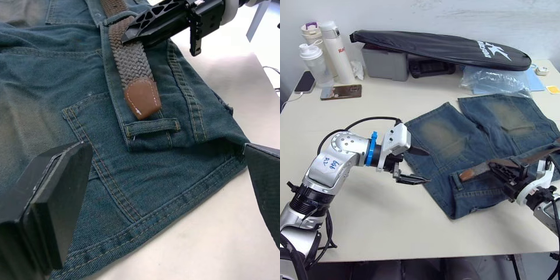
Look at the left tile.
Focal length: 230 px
1. How far do you reckon the belt located at (128, 55) is from pixel (226, 58)?
185 mm.
2. Depth estimate for pixel (226, 58), please.
362 mm.
3. Find the depth of the belt located at (128, 55).
263 mm.
